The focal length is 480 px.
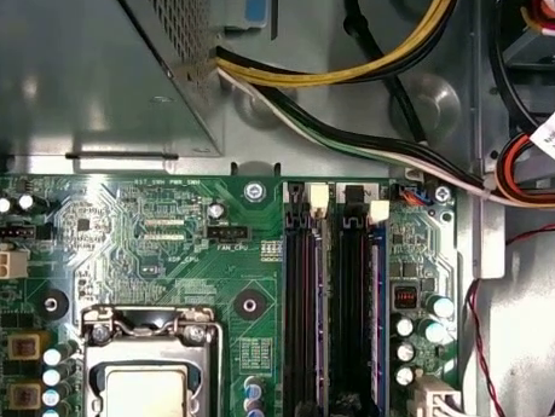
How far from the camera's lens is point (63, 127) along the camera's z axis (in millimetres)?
152

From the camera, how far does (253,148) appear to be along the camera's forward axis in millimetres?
198

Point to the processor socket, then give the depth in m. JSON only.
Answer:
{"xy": [146, 405], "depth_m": 0.174}

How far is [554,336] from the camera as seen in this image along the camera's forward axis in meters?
0.196

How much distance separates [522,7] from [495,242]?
0.086m

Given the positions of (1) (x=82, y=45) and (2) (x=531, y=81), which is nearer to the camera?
(1) (x=82, y=45)

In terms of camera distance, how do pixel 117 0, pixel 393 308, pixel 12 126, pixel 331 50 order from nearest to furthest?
pixel 117 0
pixel 12 126
pixel 393 308
pixel 331 50

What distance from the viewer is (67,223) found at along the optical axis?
0.186m

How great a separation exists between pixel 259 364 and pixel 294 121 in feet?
0.304

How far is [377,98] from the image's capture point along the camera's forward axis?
20.0 centimetres

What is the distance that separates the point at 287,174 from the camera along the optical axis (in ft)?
0.645

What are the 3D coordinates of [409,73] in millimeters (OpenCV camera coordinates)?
(55, -56, 200)

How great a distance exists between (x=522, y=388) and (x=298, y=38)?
0.175 metres

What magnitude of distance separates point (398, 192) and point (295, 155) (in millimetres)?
45

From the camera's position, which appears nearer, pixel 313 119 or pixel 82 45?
pixel 82 45

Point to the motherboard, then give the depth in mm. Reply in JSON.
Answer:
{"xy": [154, 244], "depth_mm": 185}

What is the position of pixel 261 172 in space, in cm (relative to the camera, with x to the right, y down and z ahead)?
(-0.6, -1.4, 19.5)

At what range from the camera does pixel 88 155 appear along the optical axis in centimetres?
19.3

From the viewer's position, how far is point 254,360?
0.593ft
